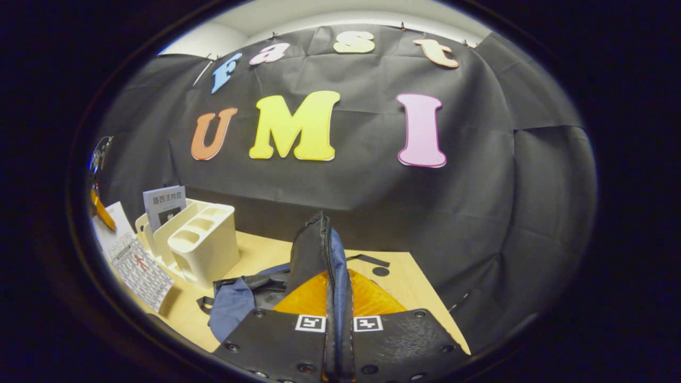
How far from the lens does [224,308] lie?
24.0 centimetres

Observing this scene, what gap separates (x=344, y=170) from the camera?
574 millimetres

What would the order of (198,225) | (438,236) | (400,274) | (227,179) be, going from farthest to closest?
(227,179) > (438,236) > (400,274) > (198,225)

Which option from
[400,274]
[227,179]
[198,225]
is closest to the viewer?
[198,225]

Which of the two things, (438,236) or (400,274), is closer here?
(400,274)

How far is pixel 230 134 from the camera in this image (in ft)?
2.035

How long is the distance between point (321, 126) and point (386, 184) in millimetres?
325

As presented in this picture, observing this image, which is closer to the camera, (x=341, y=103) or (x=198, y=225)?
(x=198, y=225)

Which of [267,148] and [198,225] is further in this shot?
[267,148]

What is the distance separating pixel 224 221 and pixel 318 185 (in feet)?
1.108

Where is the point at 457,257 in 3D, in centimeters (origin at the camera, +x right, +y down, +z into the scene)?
(49.8, 23.4, 56.7)

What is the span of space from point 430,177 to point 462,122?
0.919 ft

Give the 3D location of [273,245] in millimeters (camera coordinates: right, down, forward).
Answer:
(-245, 166, 634)

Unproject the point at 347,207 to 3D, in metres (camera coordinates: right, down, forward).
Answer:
(0.037, 0.000, 0.597)

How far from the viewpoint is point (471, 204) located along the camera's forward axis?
0.505 m

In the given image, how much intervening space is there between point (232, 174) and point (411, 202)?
2.385ft

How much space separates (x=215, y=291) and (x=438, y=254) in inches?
29.64

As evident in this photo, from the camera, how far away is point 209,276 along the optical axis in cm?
31.5

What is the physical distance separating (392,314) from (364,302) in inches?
0.96

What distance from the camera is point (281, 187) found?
2.044 feet

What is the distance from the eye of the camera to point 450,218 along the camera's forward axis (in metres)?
0.544

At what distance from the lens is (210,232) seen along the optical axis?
331mm

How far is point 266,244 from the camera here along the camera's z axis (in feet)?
2.066
